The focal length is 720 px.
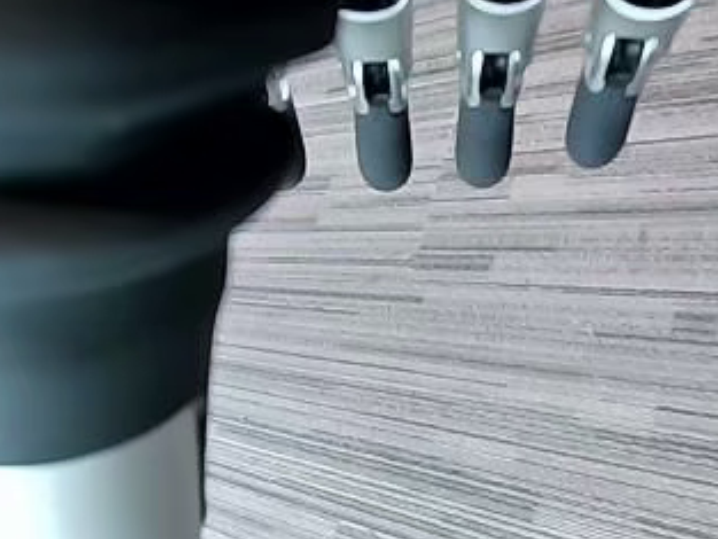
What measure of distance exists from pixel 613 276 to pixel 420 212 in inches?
10.96

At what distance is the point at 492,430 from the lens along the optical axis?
2.497 ft

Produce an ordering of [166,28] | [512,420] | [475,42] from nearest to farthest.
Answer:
[166,28]
[475,42]
[512,420]

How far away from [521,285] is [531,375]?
104mm

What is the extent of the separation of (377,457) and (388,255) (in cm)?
26.3

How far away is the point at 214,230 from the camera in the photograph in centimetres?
6.3

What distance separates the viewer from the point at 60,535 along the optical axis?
0.205 feet

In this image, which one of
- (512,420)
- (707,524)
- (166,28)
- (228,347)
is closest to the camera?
(166,28)

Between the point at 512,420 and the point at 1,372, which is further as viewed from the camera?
the point at 512,420

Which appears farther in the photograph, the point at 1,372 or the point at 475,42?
the point at 475,42

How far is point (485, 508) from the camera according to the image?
732 millimetres

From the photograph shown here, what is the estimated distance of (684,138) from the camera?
0.752 m

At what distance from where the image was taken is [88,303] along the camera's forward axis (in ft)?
0.180

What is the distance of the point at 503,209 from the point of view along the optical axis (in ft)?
2.824

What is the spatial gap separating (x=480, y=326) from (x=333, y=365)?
8.32 inches

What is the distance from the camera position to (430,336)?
0.855 metres

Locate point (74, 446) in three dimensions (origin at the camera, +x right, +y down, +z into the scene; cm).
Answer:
(-2.4, 1.5, 6.0)

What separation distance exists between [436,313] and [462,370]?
83mm

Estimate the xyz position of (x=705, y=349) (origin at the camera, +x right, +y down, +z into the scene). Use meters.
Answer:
(0.315, 0.073, 0.660)

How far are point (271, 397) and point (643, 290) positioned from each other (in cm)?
49.5

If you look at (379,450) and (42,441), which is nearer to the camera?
(42,441)

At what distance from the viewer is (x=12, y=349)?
5.5 centimetres

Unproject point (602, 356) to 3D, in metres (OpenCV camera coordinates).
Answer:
(0.241, 0.086, 0.717)
